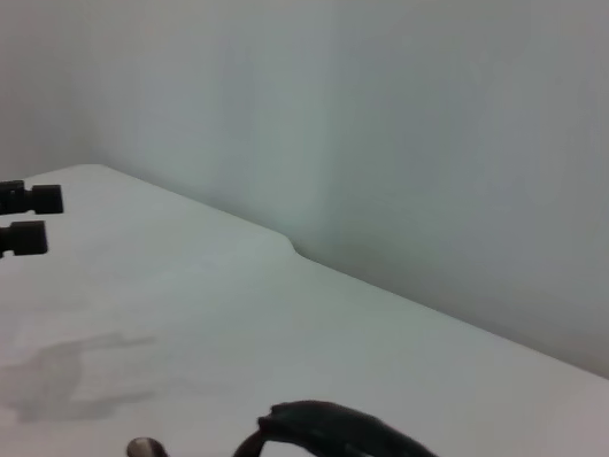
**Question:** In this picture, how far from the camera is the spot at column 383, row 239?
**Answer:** 0.631 meters

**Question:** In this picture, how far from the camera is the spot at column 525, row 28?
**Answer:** 0.479 meters

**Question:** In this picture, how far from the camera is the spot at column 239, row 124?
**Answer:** 0.737 meters

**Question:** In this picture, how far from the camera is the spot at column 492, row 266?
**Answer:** 0.554 meters

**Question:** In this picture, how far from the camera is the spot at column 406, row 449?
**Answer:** 0.176 meters

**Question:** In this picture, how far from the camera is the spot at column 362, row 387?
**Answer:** 0.474 meters

